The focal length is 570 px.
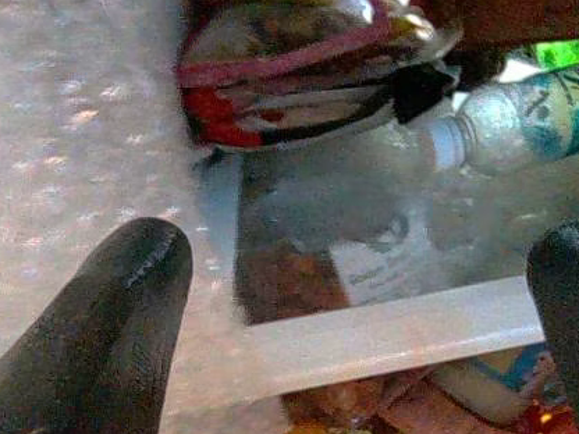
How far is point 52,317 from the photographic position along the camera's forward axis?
7.2 cm

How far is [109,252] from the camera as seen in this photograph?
0.087m

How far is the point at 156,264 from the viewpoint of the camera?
8.7 cm

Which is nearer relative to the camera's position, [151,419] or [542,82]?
[151,419]

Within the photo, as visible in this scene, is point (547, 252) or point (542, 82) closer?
point (547, 252)

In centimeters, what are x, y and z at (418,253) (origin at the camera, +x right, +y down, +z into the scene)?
(7.0, 2.0, 30.5)

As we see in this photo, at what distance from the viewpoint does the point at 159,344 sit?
0.084m

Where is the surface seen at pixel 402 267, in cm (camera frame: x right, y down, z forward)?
(6.0, 2.7, 29.7)

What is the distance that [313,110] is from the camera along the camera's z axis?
1.121ft

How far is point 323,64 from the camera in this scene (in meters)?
0.340

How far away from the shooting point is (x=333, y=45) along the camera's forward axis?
334mm

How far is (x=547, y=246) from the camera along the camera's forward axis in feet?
0.310

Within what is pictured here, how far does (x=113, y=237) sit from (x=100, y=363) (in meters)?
0.032

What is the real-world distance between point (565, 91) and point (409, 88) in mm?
90

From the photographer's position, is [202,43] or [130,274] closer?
[130,274]

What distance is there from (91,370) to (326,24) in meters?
0.317

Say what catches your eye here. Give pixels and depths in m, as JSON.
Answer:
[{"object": "bottle", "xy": [544, 116], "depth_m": 0.290}]

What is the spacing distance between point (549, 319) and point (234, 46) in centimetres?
28.9
